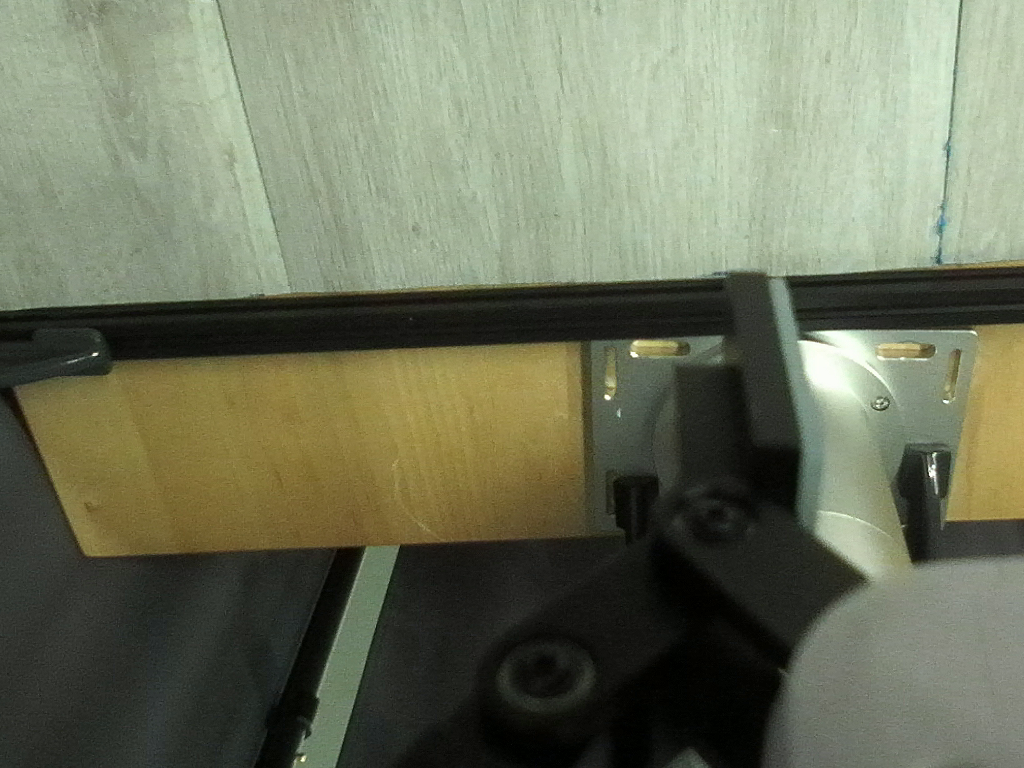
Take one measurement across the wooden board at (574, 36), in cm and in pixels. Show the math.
Actual size ≈ 30.4 cm
Edges: (230, 36), (955, 36)
Size in pixels = 955 − 230 = 725 px
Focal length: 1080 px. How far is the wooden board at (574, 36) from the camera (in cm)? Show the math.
Depth = focal length × actual size ÷ size in pixels = 1080 × 30.4 ÷ 725 = 45.3 cm
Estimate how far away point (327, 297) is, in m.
0.518
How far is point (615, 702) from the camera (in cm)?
9.7
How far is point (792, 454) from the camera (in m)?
0.111
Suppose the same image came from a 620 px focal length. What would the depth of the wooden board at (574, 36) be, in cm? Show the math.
Depth = focal length × actual size ÷ size in pixels = 620 × 30.4 ÷ 725 = 26.0 cm
